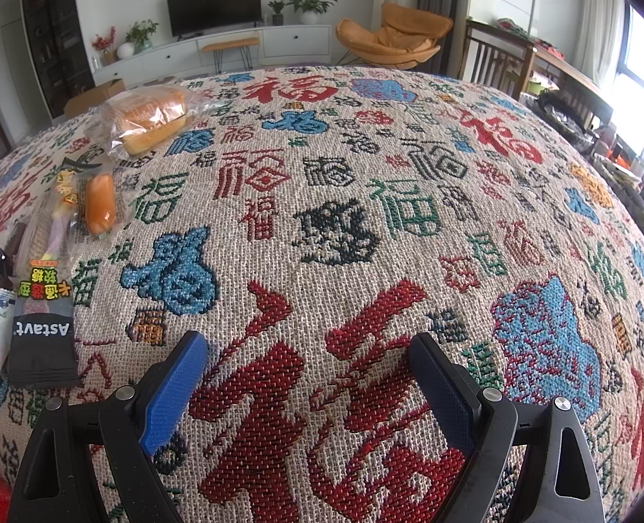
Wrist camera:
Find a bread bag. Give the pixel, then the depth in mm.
(149, 118), 181 mm
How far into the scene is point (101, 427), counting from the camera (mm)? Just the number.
45
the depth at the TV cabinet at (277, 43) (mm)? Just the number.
1879
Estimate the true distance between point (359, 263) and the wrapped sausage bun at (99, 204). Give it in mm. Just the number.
178
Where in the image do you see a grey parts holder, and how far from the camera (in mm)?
not in frame
